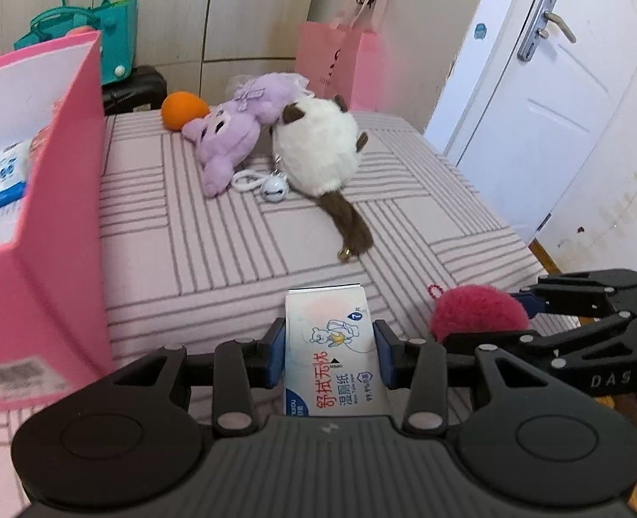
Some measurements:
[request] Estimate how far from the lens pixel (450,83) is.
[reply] The camera is 54.2 centimeters from pixel (450,83).
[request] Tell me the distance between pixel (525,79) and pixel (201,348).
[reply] About 83.1 centimeters.
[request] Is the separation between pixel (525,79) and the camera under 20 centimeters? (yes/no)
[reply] No
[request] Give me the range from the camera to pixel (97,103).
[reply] Its depth is about 20.5 centimeters.
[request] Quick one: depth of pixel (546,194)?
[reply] 104.3 centimeters from the camera.
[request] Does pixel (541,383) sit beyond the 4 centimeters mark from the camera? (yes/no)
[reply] Yes
